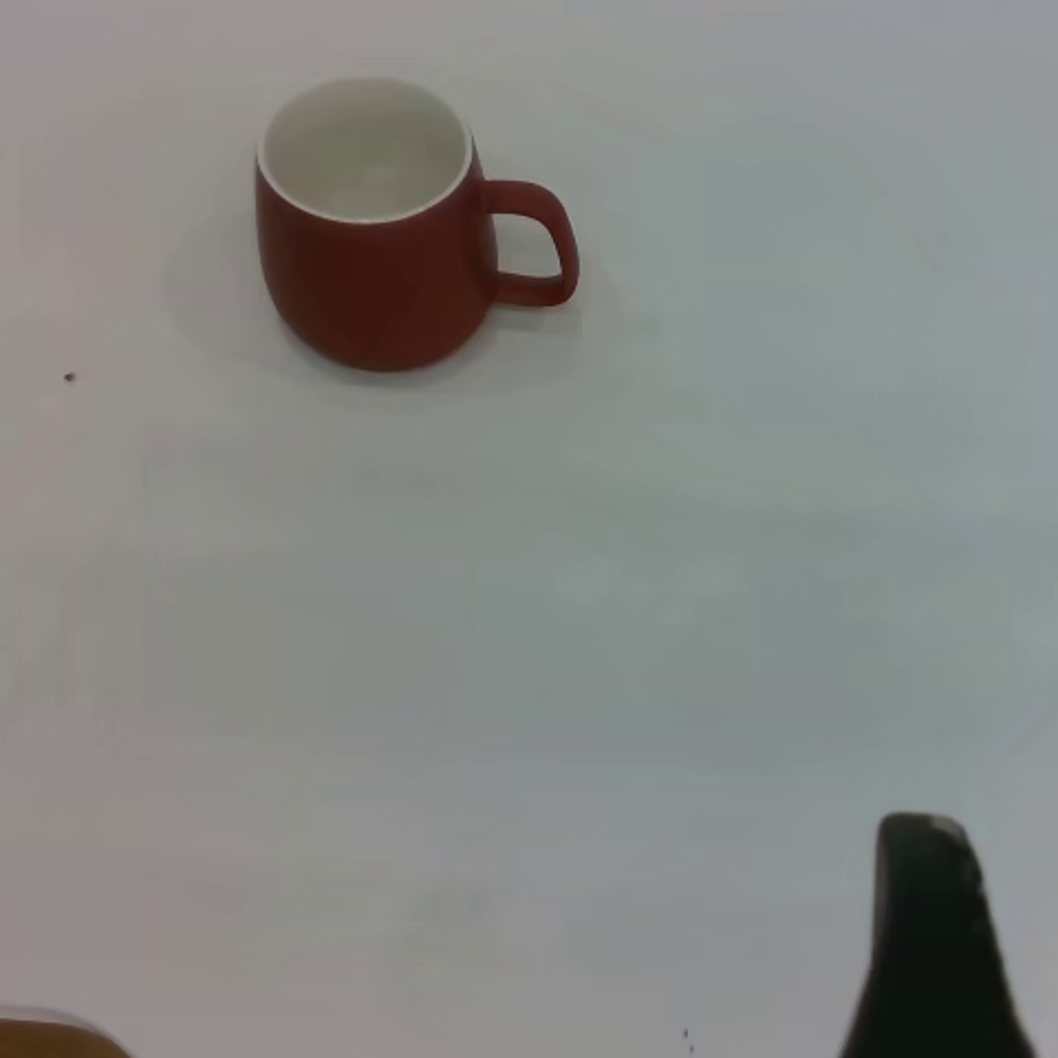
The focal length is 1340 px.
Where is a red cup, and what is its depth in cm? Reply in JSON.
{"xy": [375, 197], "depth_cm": 57.6}
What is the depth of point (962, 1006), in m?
0.093
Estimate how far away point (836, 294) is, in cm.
60.1
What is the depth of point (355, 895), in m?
0.452
